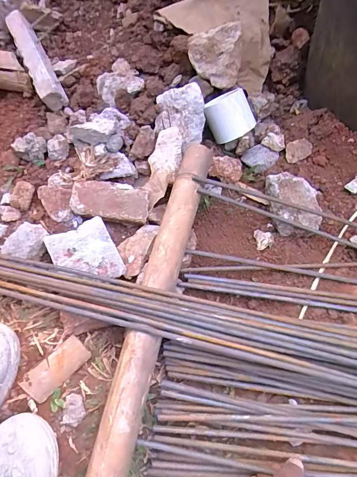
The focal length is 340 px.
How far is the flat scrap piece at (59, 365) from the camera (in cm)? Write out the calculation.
Opposite edges: (27, 394), (82, 343)
Physical size ~ 10.4 cm
Size in pixels = sqrt((82 - 27)**2 + (394 - 343)**2) = 75 px
Distance from the camera = focal length * physical size / size in pixels = 340 * 10.4 / 75 = 47.1 cm
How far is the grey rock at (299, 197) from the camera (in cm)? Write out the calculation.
Opposite edges: (286, 171), (299, 233)
Physical size ~ 11.0 cm
Size in pixels = sqrt((299 - 286)**2 + (233 - 171)**2) = 63 px
Distance from the camera = focal length * physical size / size in pixels = 340 * 11.0 / 63 = 59.4 cm
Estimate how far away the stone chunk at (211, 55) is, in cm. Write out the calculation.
Opposite edges: (223, 24), (223, 89)
Physical size ~ 13.2 cm
Size in pixels = 89 - 24 = 65 px
Distance from the camera = focal length * physical size / size in pixels = 340 * 13.2 / 65 = 69.0 cm
